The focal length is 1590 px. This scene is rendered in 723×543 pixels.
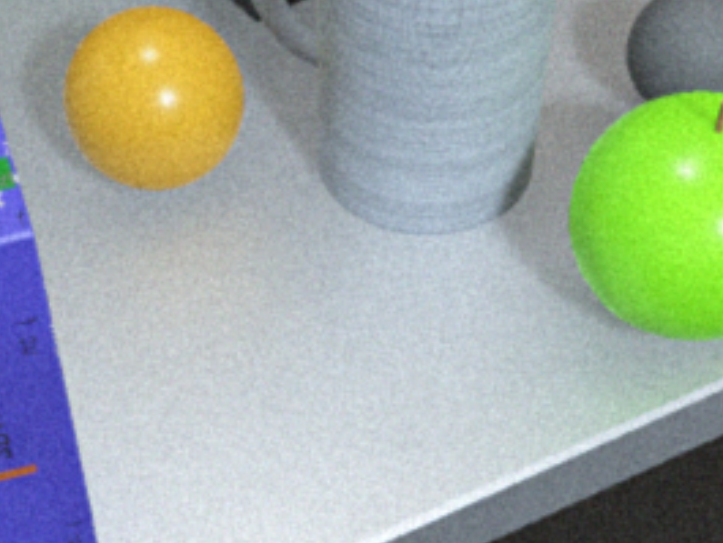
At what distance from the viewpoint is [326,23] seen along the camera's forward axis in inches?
18.49

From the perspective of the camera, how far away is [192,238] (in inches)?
19.77

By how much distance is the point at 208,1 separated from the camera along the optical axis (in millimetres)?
582

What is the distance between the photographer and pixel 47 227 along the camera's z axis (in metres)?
0.504

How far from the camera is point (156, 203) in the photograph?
0.512m

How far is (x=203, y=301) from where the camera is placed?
0.484m

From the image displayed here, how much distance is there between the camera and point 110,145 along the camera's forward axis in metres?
0.482

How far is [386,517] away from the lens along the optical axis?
0.432 metres

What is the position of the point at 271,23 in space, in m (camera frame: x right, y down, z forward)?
(-0.029, -0.080, 0.523)

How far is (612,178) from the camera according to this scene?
1.458 feet
